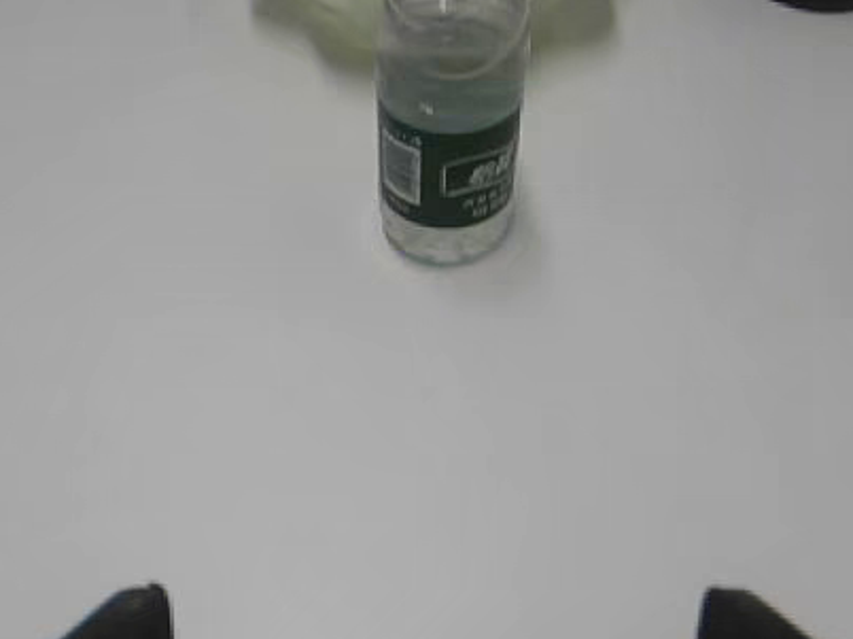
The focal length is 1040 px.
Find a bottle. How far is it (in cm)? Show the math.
Position in the image: (455, 26)
Endpoints: (378, 88), (523, 88)
Span in pixels = 523 - 378 = 145 px
Physical span ≈ 5.5 cm
Depth = focal length · physical span / span in pixels = 1040 · 5.5 / 145 = 39.4 cm
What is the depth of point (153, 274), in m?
0.456
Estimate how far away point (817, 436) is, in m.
0.403
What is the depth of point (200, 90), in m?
0.531
